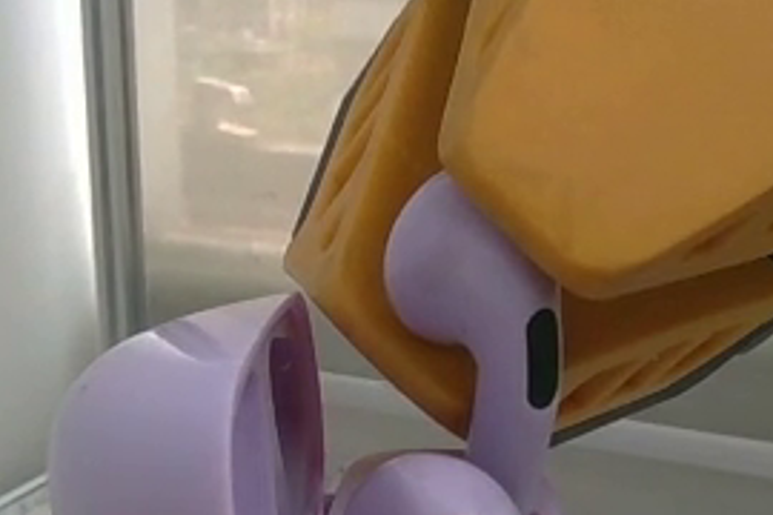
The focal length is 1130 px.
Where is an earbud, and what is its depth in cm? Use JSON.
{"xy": [459, 281], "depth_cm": 8.5}
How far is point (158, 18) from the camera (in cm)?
92.6
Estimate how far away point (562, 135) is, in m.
0.081
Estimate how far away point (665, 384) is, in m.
0.130
